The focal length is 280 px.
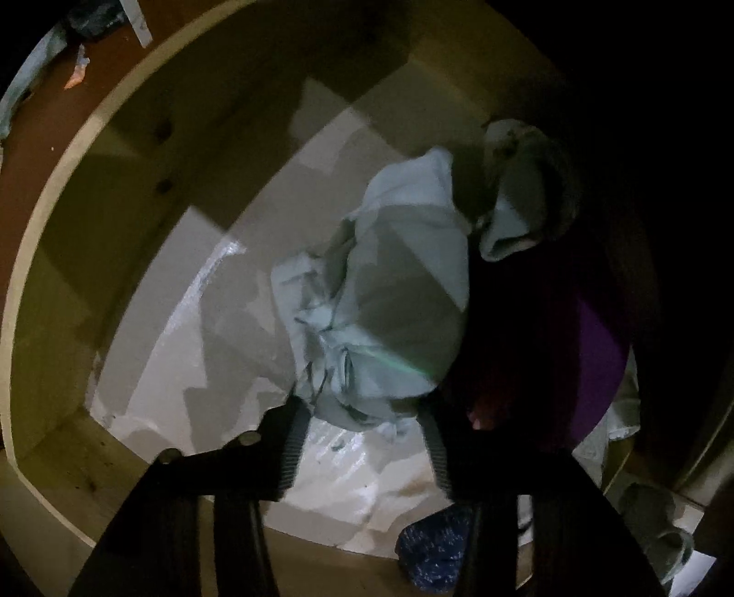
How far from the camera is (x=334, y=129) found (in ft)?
0.353

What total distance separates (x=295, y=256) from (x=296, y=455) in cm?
7.7

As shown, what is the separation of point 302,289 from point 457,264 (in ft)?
0.206

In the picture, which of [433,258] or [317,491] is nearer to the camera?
[433,258]

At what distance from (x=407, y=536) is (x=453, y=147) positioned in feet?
0.872

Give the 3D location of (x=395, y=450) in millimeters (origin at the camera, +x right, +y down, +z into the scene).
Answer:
(17, 79, 148)

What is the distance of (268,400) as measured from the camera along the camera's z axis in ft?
0.401

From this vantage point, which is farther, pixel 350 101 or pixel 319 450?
pixel 319 450

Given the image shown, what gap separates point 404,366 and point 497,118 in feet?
0.512

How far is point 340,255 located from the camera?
113 mm

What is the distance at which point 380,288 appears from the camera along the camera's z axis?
4.22 inches

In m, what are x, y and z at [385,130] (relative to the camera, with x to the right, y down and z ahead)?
(0.010, -0.086, 0.115)

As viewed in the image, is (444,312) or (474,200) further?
(474,200)

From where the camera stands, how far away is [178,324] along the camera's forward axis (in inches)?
4.12

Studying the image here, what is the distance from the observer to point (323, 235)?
11.7cm

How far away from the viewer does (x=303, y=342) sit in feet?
0.371

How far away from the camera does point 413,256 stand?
0.356ft

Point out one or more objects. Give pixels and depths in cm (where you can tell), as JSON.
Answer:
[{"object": "drawer", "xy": [138, 257]}, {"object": "plastic liner", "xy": [193, 368], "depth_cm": 11.0}, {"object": "pale blue-green garment", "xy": [390, 299], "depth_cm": 10.5}]
